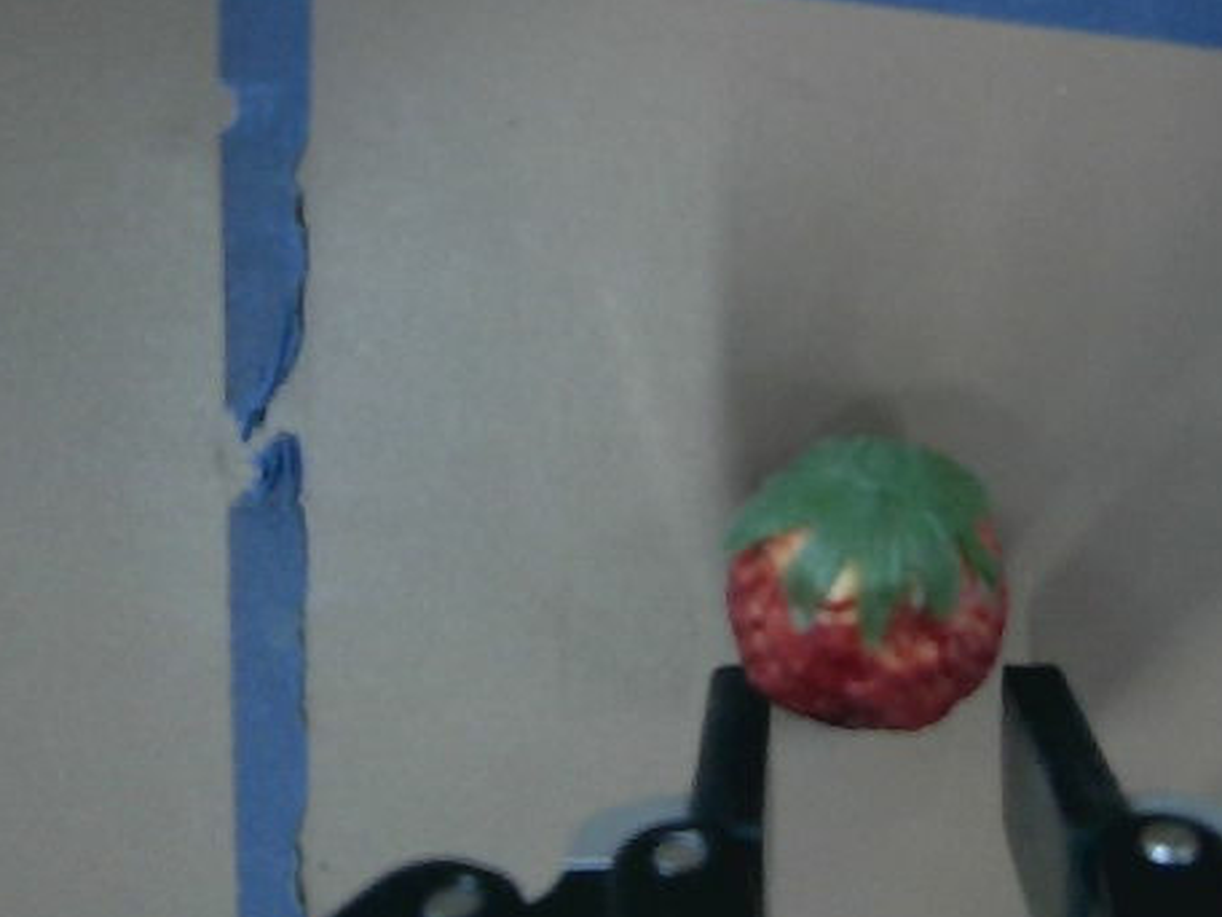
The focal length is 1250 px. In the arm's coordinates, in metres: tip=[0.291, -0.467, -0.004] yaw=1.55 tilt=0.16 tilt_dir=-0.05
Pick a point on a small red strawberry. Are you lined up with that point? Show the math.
Small red strawberry: pixel (869, 599)
Where the gripper would land: (884, 724)
Gap right in the picture ≈ -0.003 m
Gap up in the picture ≈ 0.030 m
Picture right, in the arm's axes = (cos(yaw), sin(yaw)) = (cos(1.55), sin(1.55)) = (0.021, 1.000)
Picture up, in the arm's axes = (-sin(yaw), cos(yaw)) = (-1.000, 0.021)
Move = gap right * picture right + gap up * picture up = -0.003 * (0.021, 1.000) + 0.030 * (-1.000, 0.021) = (-0.030, -0.002) m
Target = tip + move = (0.291, -0.467) + (-0.030, -0.002) = (0.261, -0.469) m
Distance to move = sqrt((-0.030)^2 + (-0.002)^2) = 0.030 m
Lined up (within 0.02 m)? 0.030 >= 0.02, so no
